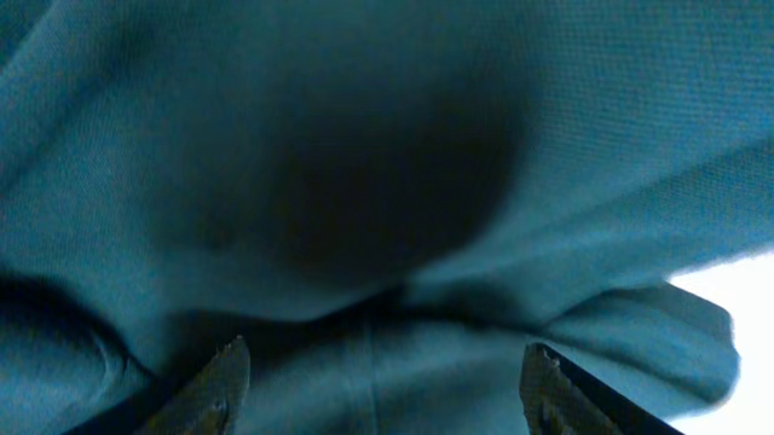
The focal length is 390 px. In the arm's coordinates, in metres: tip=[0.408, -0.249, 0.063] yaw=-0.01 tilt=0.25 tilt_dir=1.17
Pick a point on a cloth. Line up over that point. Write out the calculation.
Cloth: pixel (283, 161)
Spot straight below the gripper: (373, 284)
Error right in the picture ~ -0.028 m
Error up in the picture ~ 0.045 m
Picture right, in the arm's axes = (cos(yaw), sin(yaw)) = (cos(-0.01), sin(-0.01)) = (1.000, -0.010)
Picture up, in the arm's axes = (-sin(yaw), cos(yaw)) = (0.010, 1.000)
Move = error right * picture right + error up * picture up = -0.028 * (1.000, -0.010) + 0.045 * (0.010, 1.000) = (-0.028, 0.045) m
Goal = tip + move = (0.408, -0.249) + (-0.028, 0.045) = (0.380, -0.204) m
Length of the move = sqrt((-0.028)**2 + 0.045**2) = 0.053 m
Lined up already (within 0.02 m)? 0.053 >= 0.02, so no
